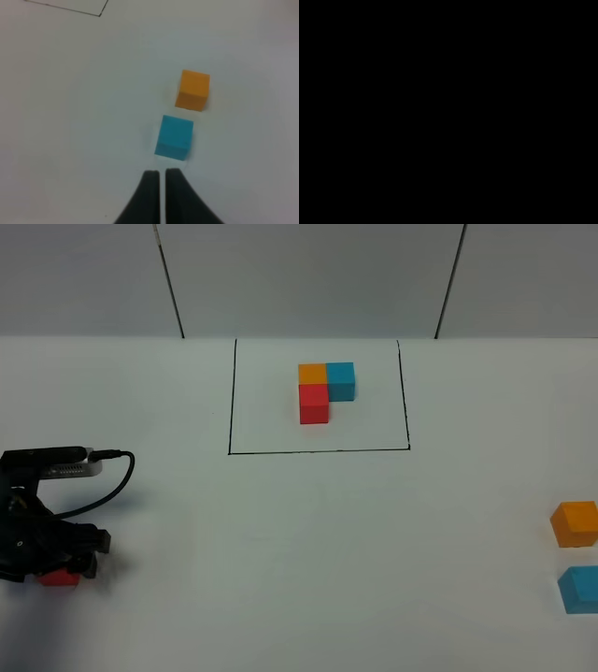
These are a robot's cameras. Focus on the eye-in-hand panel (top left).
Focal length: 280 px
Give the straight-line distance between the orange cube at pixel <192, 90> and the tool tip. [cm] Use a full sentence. The distance separating the orange cube at pixel <192, 90> from the fingertips is 27.8 centimeters.
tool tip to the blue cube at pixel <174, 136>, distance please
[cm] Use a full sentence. The blue cube at pixel <174, 136> sits 22.9 centimeters from the gripper's fingertips.
